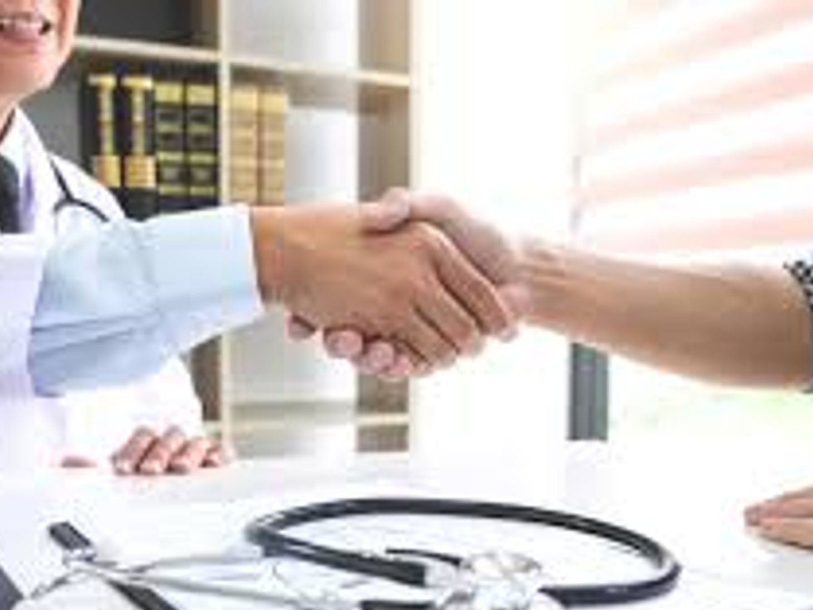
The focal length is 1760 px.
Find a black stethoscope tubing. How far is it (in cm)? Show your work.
Location: (417, 572)
Edges: (243, 533), (680, 568)
Size in pixels = √((680 - 243)² + (568 - 533)²) = 438 px
Real size ≈ 20.4 cm
Depth = focal length · real size / size in pixels = 1760 · 20.4 / 438 = 82.0 cm
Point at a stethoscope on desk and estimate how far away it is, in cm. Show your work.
Location: (460, 584)
Edges: (20, 600), (674, 578)
Size in pixels = √((674 - 20)² + (600 - 578)²) = 654 px
Real size ≈ 28.3 cm
Depth = focal length · real size / size in pixels = 1760 · 28.3 / 654 = 76.2 cm
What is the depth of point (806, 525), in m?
0.92
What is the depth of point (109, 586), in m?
0.78
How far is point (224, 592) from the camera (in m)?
0.76
